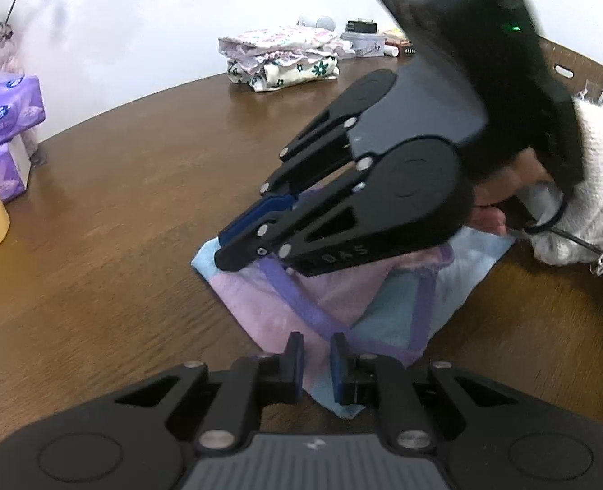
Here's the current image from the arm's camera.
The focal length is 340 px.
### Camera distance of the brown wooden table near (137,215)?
~0.275 meters.

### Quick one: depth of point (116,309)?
~0.200 meters.

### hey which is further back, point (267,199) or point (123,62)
Point (123,62).

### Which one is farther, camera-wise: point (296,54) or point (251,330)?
Point (296,54).

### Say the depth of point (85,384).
~0.159 meters.

